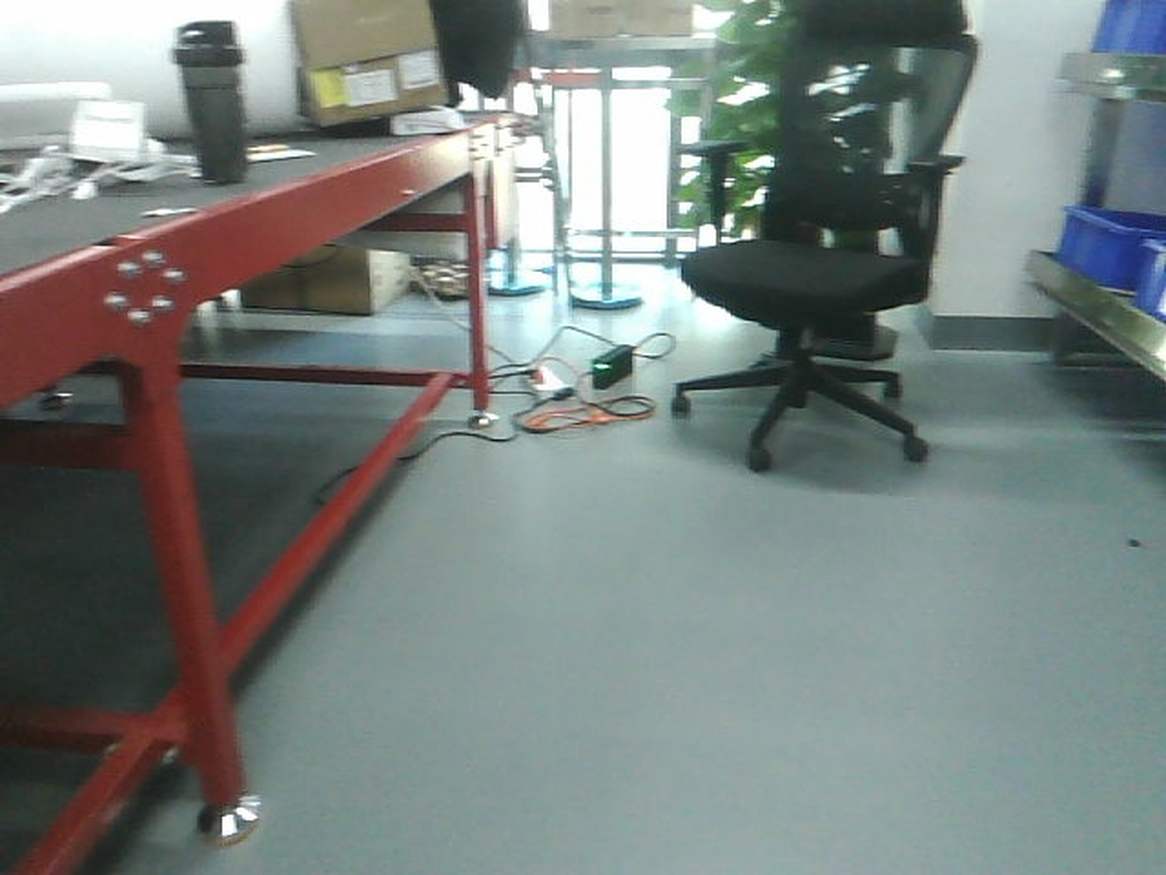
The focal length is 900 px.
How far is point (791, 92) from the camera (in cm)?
244.8
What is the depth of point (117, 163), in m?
1.263
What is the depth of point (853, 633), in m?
1.606
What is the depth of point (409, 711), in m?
1.436
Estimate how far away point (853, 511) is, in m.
2.029
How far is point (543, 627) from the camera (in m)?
1.644
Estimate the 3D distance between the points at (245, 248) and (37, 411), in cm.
41.6
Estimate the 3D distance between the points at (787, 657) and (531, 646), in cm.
44.9
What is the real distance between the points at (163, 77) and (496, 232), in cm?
93.7
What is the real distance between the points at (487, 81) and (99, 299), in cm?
191.6
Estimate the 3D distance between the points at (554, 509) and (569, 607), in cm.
37.4
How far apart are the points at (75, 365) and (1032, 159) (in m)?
2.681
